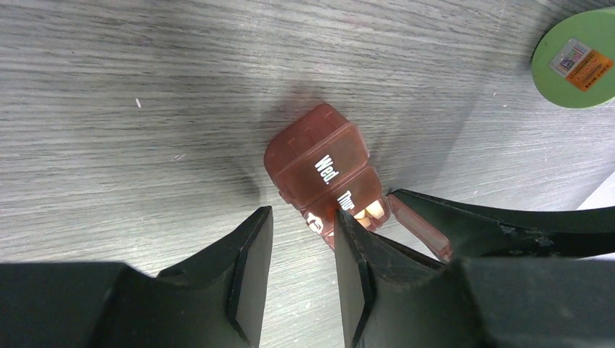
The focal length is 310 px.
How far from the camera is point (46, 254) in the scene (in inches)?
4.59

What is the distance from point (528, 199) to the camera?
35.8 centimetres

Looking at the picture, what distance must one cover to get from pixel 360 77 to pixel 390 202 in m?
0.094

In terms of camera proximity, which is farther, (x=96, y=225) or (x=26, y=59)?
(x=96, y=225)

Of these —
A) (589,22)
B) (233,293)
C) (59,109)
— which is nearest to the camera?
(233,293)

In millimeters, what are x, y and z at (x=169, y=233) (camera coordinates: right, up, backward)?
(-62, -27, -140)

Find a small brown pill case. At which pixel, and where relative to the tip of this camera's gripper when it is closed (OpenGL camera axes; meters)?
(323, 170), offset (0.010, 0.020, 0.022)

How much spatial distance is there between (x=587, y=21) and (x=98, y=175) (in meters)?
0.239

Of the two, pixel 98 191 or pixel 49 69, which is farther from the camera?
pixel 98 191

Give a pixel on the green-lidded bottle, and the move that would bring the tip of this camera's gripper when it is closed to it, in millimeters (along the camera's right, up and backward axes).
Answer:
(576, 58), offset (149, 81, -19)

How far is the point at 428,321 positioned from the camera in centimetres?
4.2

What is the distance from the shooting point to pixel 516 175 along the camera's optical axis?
29.4 centimetres

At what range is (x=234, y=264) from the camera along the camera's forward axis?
0.079 metres

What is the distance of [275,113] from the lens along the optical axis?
0.127 meters

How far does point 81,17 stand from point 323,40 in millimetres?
75

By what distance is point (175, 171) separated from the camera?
12.3cm

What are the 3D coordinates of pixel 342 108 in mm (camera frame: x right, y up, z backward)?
(16, 30, -143)

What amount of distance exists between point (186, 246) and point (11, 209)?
0.217ft

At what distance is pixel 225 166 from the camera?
5.19 inches
